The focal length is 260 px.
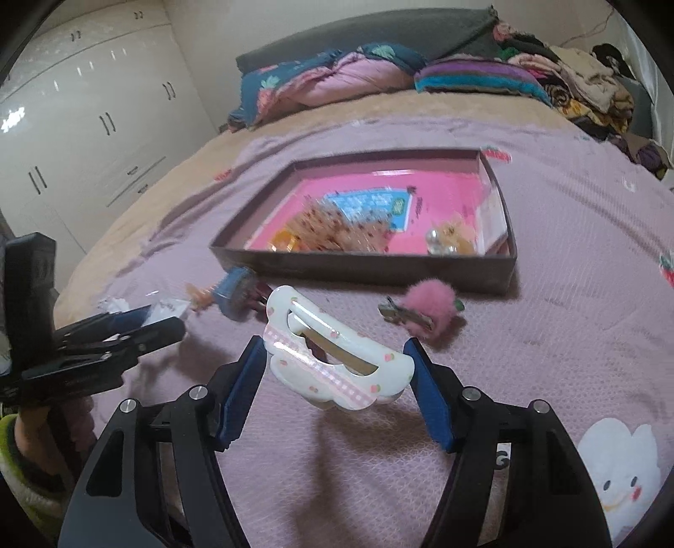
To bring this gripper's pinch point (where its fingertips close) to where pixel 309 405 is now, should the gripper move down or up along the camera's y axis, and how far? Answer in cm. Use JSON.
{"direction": "down", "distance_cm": 5.0}

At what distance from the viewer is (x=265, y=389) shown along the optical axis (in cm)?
17.5

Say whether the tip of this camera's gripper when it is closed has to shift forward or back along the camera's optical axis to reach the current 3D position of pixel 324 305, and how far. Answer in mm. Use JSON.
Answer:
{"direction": "forward", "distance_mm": 89}

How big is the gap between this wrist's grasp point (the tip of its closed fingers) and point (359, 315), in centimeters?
7.4

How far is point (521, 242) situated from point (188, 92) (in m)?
3.116

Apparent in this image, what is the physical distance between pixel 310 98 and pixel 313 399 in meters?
1.342

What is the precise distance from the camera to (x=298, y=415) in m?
0.155

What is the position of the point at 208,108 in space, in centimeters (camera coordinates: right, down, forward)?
(-141.7, -188.5, 219.3)

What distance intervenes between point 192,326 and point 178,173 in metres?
1.112

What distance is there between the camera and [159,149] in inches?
71.30

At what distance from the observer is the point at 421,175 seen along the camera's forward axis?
334mm

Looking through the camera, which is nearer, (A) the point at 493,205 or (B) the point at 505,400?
(B) the point at 505,400

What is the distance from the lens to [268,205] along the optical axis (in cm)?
36.3

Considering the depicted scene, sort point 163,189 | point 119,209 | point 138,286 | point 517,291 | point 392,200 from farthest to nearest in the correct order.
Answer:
point 119,209 > point 163,189 > point 138,286 > point 392,200 > point 517,291

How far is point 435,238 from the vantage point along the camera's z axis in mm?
207

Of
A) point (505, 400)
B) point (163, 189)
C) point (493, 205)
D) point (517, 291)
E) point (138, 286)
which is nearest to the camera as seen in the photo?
point (505, 400)

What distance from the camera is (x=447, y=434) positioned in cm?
6.1

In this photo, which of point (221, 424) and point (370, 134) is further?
point (370, 134)

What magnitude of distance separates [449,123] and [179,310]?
60.4 cm

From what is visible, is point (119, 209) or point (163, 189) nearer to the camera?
point (163, 189)

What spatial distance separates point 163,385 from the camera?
0.196 meters

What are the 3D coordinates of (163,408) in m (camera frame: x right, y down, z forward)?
(-0.058, 0.045, 0.065)

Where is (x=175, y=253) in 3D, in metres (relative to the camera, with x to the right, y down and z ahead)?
(-0.268, -0.040, 0.374)

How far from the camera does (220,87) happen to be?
196.3 cm

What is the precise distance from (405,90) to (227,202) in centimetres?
111.2

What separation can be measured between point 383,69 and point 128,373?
4.561 feet

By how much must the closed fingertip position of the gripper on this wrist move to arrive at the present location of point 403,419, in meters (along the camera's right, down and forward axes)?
(0.041, 0.050, 0.008)
